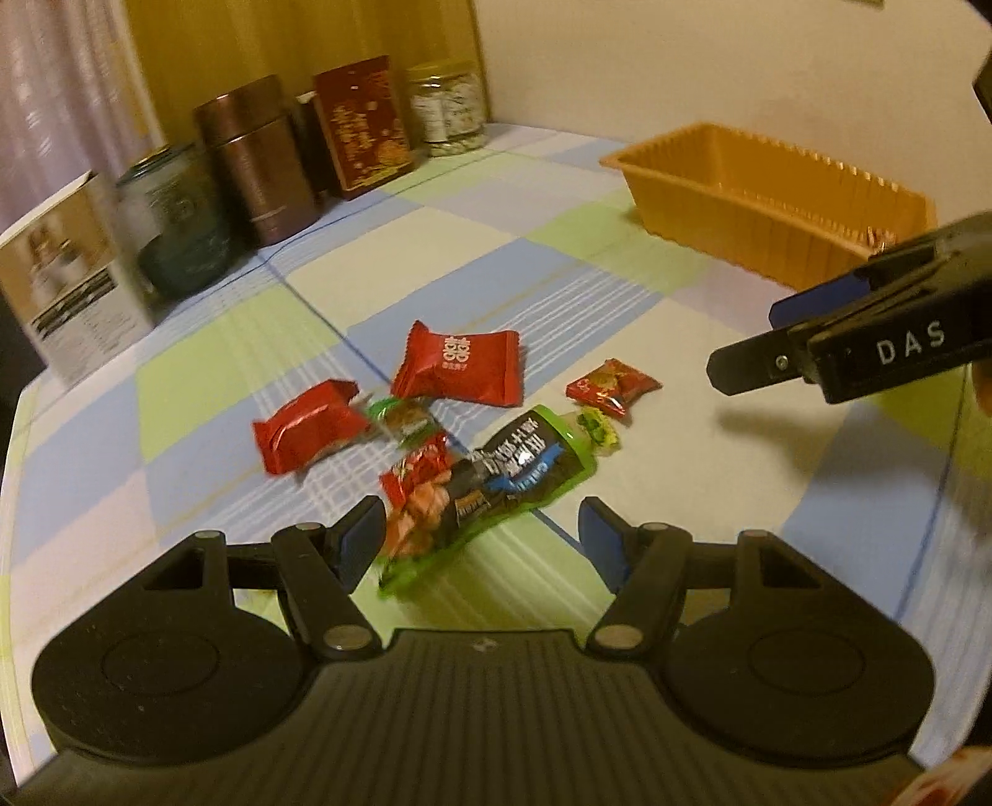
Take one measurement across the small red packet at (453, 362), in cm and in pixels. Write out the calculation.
Physical size ≈ 6.4 cm
Opposite edges: (404, 358), (520, 368)
Apparent size = √((520 - 404)² + (368 - 358)²) = 116 px
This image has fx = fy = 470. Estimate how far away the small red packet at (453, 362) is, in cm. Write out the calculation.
Distance from the camera = focal length × physical size / apparent size = 470 × 6.4 / 116 = 25.9 cm
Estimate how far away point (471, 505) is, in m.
0.189
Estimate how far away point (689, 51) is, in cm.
38.7
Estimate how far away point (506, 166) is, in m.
0.523
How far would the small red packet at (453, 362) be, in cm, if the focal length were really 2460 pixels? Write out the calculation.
Distance from the camera = focal length × physical size / apparent size = 2460 × 6.4 / 116 = 135.7 cm
